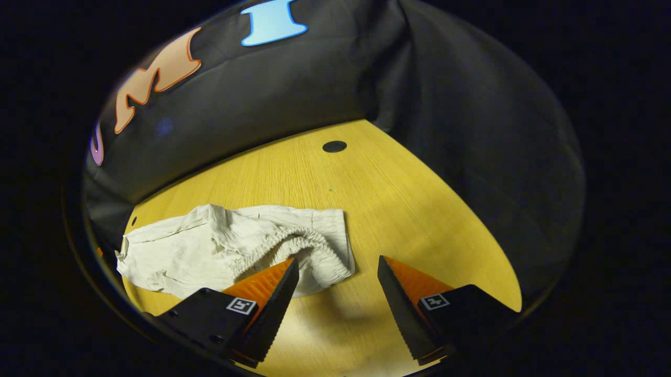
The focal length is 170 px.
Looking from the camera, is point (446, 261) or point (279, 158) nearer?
point (446, 261)

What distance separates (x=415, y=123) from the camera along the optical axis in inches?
20.42

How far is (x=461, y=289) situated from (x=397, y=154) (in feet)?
1.013

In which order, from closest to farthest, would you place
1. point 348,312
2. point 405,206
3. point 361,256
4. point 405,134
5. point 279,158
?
1. point 348,312
2. point 361,256
3. point 405,206
4. point 279,158
5. point 405,134

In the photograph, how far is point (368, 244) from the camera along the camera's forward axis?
0.195 m

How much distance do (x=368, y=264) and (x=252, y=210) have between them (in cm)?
19.2

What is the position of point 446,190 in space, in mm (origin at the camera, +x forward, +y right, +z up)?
(239, 183, 5)

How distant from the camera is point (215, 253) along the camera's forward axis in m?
0.168

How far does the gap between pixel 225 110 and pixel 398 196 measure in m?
0.462

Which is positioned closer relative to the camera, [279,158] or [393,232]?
[393,232]

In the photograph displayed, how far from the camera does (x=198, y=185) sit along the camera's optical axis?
13.89 inches

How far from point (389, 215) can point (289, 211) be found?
140 mm

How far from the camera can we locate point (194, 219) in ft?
0.713

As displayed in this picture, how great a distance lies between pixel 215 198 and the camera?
0.994 feet

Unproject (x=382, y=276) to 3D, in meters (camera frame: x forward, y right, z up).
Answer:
(0.125, 0.040, -0.081)

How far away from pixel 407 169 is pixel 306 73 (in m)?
0.362

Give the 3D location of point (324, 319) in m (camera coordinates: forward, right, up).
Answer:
(0.131, -0.012, -0.152)

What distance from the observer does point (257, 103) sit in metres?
0.341

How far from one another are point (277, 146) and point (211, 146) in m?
0.205

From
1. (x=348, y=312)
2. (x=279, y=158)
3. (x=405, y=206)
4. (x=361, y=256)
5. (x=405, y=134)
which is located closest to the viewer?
(x=348, y=312)

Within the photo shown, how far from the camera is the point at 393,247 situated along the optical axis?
0.187m

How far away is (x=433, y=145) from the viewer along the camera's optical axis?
1.705ft

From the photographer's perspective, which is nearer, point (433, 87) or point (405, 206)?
point (405, 206)
